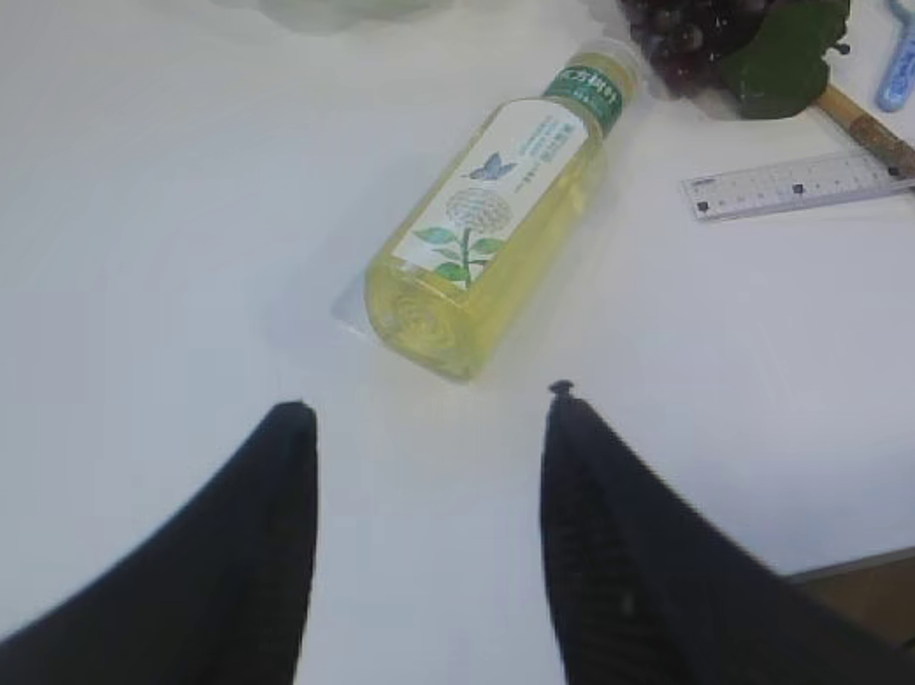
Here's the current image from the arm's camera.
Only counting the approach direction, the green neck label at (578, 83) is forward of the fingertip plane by 34.2 cm.
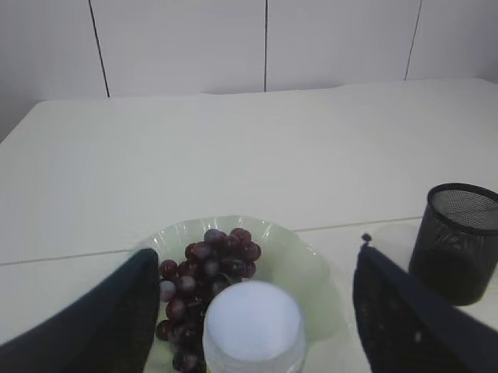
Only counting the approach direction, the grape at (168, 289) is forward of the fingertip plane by 17.8 cm.
